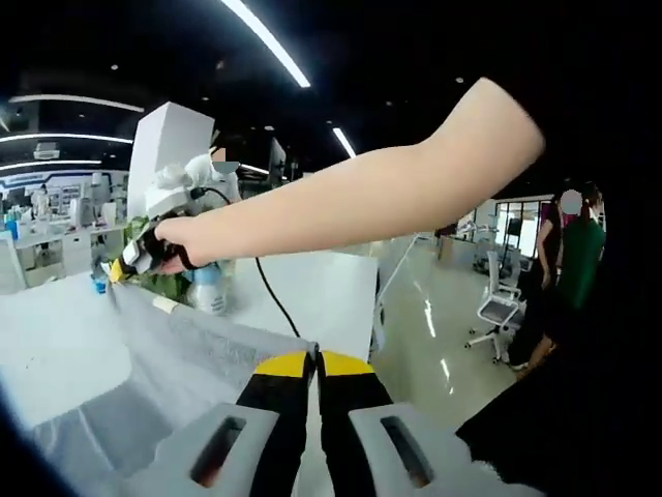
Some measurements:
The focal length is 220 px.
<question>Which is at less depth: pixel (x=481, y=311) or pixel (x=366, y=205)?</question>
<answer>Pixel (x=366, y=205).</answer>
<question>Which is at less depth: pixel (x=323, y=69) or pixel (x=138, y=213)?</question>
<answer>Pixel (x=323, y=69).</answer>
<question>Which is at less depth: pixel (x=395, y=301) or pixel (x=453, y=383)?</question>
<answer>Pixel (x=453, y=383).</answer>
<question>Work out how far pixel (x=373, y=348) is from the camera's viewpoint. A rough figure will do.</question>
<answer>0.9 m.</answer>
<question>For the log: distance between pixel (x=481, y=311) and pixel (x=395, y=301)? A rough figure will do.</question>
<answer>1.4 m.</answer>
